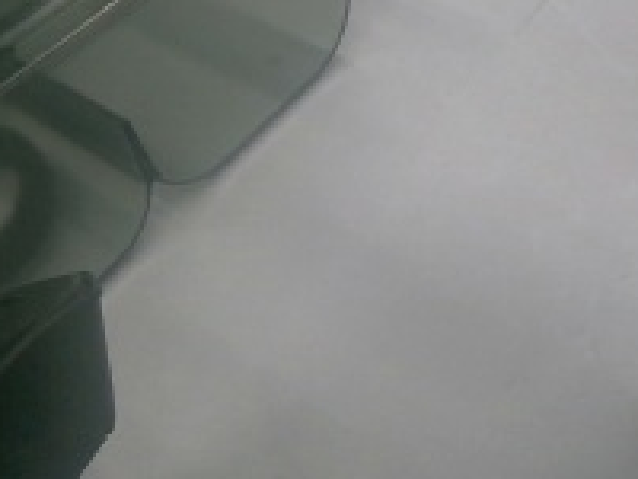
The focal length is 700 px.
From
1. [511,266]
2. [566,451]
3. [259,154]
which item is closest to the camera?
[566,451]

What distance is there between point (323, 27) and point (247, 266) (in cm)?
5.7

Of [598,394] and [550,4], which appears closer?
[598,394]

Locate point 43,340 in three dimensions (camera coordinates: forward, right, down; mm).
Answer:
(76, -29, 11)

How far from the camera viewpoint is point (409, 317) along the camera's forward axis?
0.118 metres

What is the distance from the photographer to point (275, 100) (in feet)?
0.496

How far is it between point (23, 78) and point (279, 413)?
6.1 centimetres

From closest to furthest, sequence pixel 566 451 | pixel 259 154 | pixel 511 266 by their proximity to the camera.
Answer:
pixel 566 451, pixel 511 266, pixel 259 154

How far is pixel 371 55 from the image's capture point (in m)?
0.158

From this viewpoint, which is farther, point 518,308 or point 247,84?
point 247,84

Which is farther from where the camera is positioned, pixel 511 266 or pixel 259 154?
pixel 259 154

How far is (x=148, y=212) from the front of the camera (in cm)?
13.9

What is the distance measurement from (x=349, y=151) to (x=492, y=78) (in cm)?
3.7

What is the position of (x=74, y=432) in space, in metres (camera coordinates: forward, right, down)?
(0.082, -0.028, 0.022)

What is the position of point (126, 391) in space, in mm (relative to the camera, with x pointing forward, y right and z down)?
(117, -31, 25)

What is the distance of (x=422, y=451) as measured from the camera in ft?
0.340

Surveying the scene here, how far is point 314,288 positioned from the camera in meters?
0.124

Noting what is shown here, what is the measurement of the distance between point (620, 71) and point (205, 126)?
8.8 centimetres

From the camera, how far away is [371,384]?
11.2 centimetres

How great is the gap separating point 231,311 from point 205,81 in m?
0.042

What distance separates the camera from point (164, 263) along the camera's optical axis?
13.2 centimetres

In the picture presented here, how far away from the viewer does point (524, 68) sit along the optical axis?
0.150 metres
